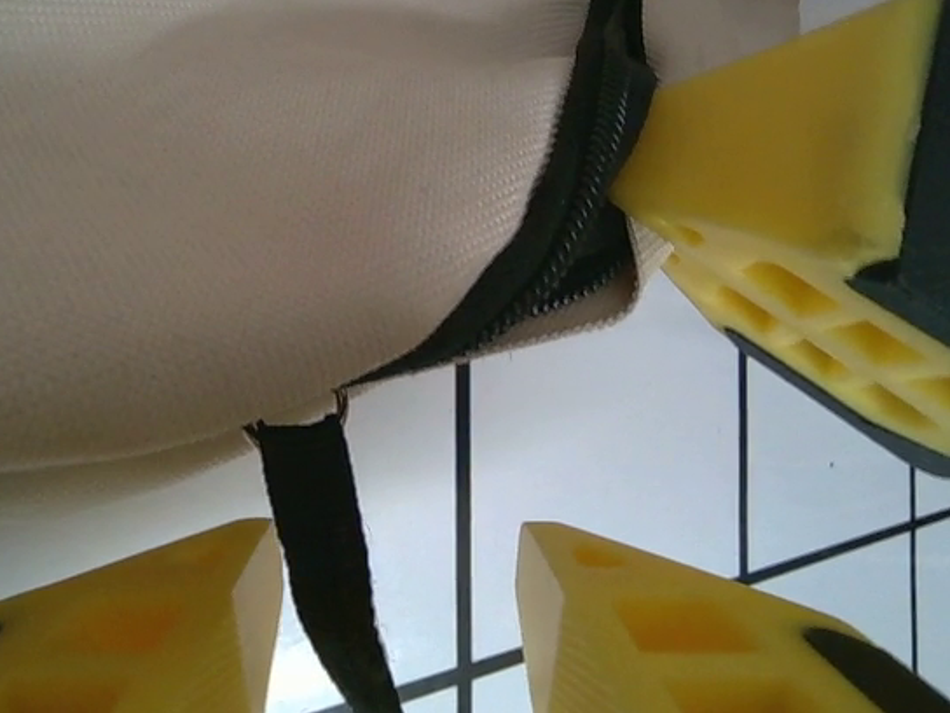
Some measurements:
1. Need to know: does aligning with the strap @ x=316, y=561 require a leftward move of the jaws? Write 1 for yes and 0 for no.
1
